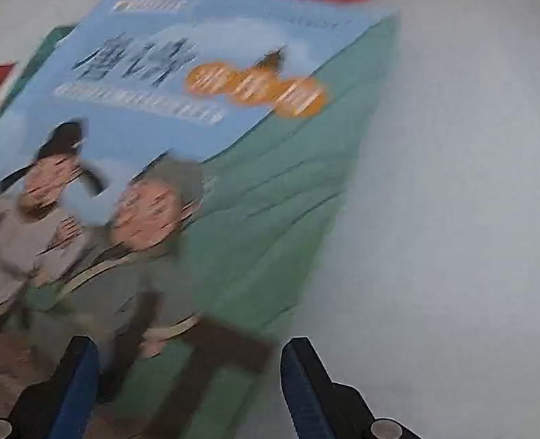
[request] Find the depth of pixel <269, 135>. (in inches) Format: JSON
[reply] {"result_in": 5.8}
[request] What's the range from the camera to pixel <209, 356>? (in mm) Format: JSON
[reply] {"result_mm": 113}
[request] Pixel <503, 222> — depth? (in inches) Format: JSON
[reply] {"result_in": 5.4}
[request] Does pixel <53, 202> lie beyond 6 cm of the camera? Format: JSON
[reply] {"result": true}
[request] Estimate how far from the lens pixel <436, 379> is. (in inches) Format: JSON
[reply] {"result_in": 4.6}
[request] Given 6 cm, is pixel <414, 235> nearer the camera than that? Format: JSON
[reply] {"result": false}
